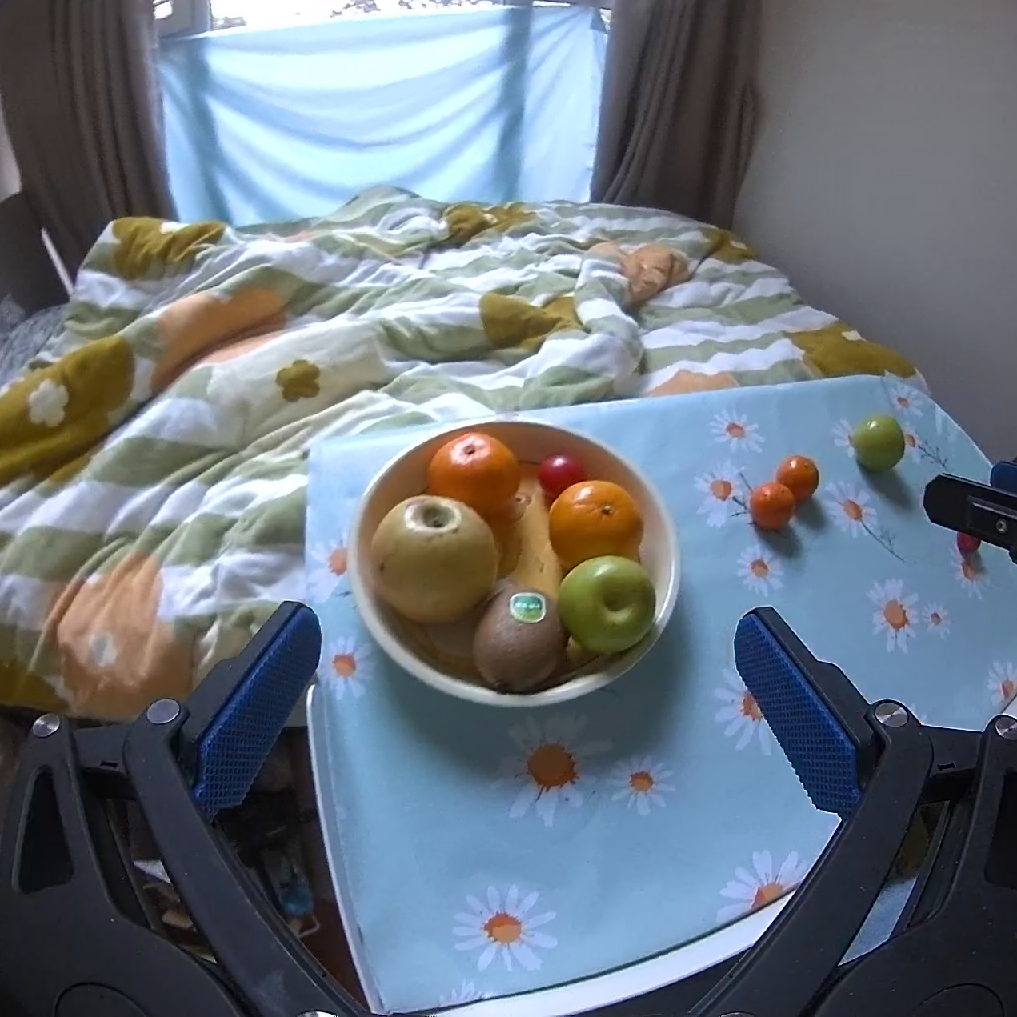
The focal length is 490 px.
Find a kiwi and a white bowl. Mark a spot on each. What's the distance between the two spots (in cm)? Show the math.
Kiwi: pixel (518, 646), depth ≈ 23.3 cm
White bowl: pixel (406, 642), depth ≈ 25.6 cm
Gap in the image plane ≈ 6.3 cm
Depth gap = 25.6 - 23.3 = 2.3 cm
Total distance = √(gap in the image plane² + depth gap²) = √(6.3² + 2.3²) = 6.7 cm
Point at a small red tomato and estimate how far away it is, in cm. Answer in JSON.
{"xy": [558, 473], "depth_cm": 33.2}
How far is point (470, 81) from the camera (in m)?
1.103
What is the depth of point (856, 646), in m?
0.283
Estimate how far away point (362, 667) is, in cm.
26.1
